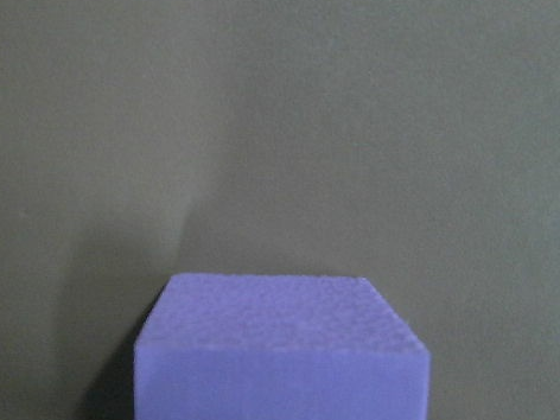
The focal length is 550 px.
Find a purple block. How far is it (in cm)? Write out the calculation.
Position in the image: (280, 386)
Opposite edges: (135, 393), (426, 393)
Size in the image = 426 − 135 = 291 px
True size ≈ 5.8 cm
Depth = focal length × true size / size in the image = 550 × 5.8 / 291 = 11.0 cm
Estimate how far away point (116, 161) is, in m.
0.168
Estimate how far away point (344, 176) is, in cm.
16.8
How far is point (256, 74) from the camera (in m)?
0.164
